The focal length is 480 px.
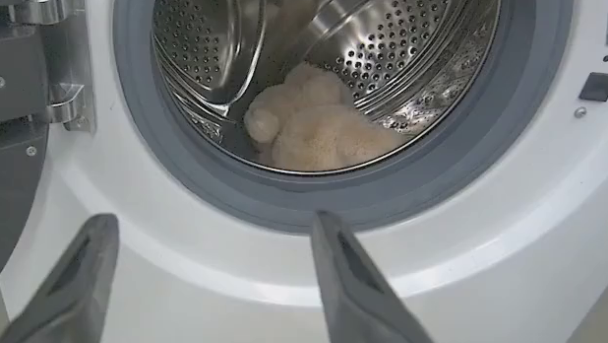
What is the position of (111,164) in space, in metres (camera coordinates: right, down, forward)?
(-0.175, -0.007, 0.412)

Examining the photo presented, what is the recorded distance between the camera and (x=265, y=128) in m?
0.621

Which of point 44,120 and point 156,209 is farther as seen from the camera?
point 156,209

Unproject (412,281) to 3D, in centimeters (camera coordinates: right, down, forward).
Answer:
(10.4, 11.1, 49.9)

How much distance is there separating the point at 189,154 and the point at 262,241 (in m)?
0.117

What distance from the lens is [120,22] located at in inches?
13.65

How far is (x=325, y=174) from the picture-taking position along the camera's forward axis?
53.4cm

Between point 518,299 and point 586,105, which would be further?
point 518,299

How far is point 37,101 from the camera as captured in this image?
31.5 centimetres

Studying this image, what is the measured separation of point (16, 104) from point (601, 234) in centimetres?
49.9

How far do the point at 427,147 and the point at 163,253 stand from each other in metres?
0.280

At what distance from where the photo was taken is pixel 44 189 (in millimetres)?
394

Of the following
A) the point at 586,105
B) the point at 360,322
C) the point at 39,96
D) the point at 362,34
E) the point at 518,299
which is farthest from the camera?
the point at 362,34

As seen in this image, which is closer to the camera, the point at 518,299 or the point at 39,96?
the point at 39,96

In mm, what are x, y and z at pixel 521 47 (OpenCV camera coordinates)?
(164, -94, 403)

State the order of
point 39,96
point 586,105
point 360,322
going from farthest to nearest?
point 586,105
point 39,96
point 360,322

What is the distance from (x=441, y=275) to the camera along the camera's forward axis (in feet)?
1.615

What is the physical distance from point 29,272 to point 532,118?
471 mm

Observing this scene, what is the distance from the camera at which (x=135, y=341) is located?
1.666ft

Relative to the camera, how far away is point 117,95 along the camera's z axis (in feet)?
1.248

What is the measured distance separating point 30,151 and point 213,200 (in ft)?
0.554

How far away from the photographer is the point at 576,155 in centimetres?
44.6

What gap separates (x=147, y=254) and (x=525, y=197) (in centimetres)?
35.4
